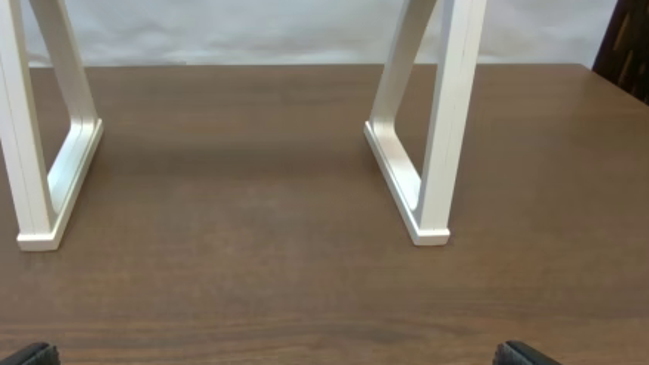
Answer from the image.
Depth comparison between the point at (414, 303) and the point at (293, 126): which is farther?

the point at (293, 126)

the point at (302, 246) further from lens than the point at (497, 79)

no

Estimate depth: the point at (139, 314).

around 29.2 cm

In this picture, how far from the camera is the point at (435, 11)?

around 62.1 cm

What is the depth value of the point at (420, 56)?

around 66.5 cm

